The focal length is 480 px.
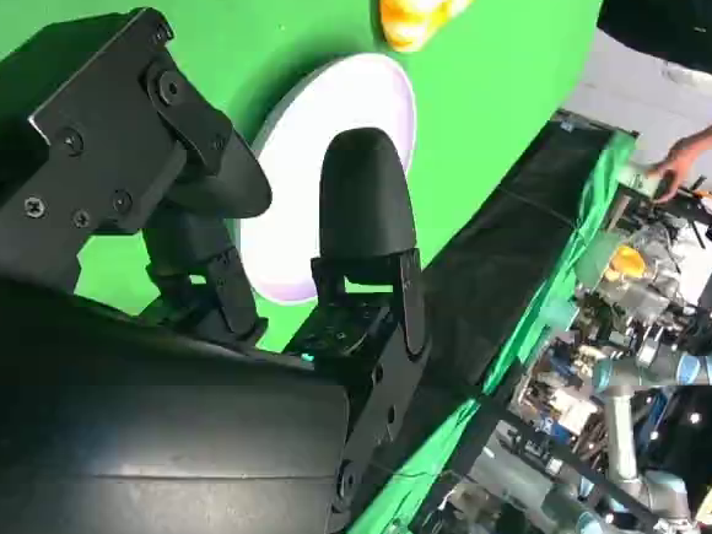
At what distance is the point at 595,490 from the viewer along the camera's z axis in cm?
120.6

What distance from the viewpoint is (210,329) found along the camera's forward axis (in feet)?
0.444

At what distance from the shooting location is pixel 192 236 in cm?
13.2

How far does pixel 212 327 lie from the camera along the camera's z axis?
0.446 ft

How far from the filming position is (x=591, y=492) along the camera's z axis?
4.038ft

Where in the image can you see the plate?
(330,134)

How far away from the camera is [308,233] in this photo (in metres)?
0.414

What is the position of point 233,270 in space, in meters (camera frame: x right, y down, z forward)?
(-0.037, 0.001, 0.143)

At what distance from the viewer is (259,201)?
0.429ft

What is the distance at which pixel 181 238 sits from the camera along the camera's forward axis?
131 millimetres

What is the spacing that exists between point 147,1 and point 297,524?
23.9 cm

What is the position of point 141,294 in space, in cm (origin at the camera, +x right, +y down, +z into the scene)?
(-13.6, 1.7, 30.3)

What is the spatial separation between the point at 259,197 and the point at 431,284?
98.7 centimetres
